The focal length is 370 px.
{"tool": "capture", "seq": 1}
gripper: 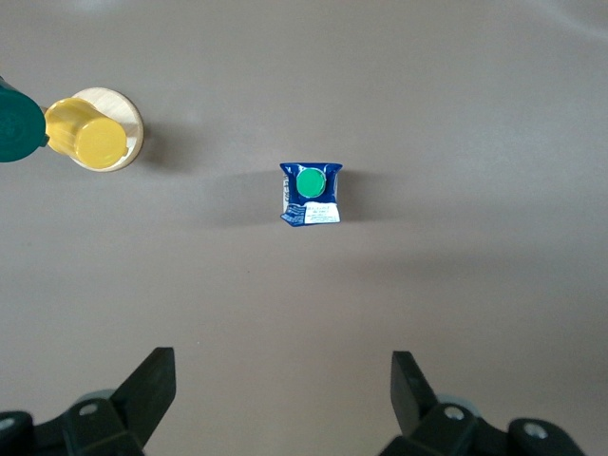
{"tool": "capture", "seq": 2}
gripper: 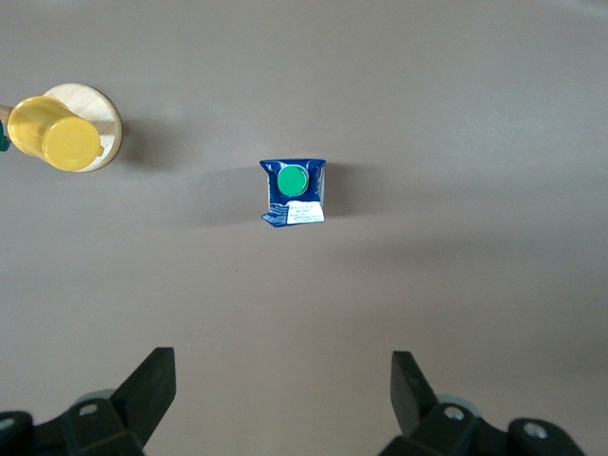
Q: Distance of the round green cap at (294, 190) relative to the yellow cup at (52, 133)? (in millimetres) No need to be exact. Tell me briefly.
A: About 280 mm, straight-line.
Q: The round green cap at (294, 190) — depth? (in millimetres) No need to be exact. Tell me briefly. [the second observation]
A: Depth: 377 mm.
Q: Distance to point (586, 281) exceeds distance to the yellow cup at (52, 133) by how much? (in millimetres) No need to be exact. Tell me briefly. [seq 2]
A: Roughly 198 mm.
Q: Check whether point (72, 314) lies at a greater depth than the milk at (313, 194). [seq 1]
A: yep
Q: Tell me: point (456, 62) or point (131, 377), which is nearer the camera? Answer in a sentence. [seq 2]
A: It's point (131, 377).
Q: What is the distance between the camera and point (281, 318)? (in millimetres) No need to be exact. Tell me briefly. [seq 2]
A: About 616 mm.
